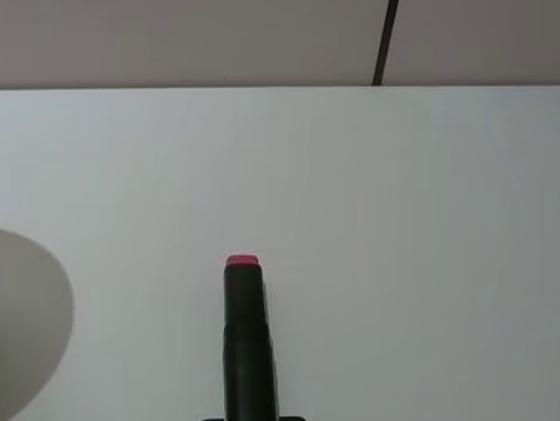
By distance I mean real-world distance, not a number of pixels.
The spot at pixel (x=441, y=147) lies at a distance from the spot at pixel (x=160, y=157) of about 12 cm.
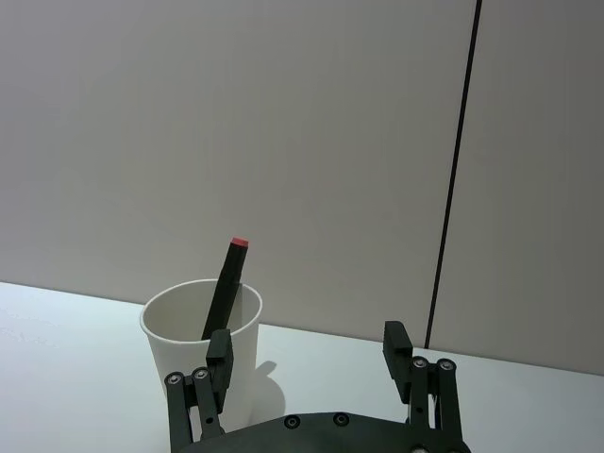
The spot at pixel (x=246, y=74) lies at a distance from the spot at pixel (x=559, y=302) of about 37 cm.
